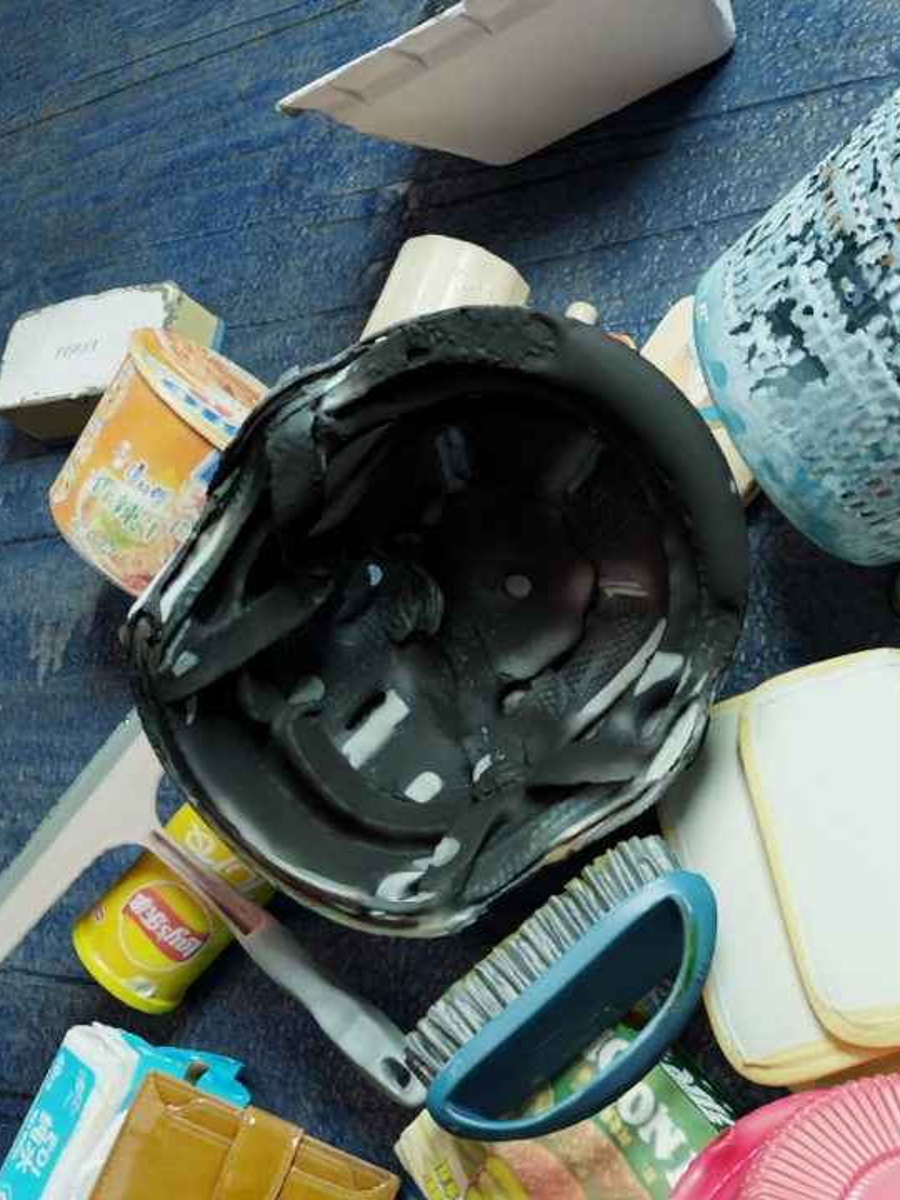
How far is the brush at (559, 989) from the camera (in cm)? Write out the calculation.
Edges: (437, 1123), (708, 884)
Physical size across the line of sight ≈ 14.1 cm
Size in pixels = √((708 − 437)² + (1123 − 884)²) = 361 px
Focal length ≈ 1530 px
Distance = focal length × physical size ÷ size in pixels = 1530 × 14.1 ÷ 361 = 59.8 cm
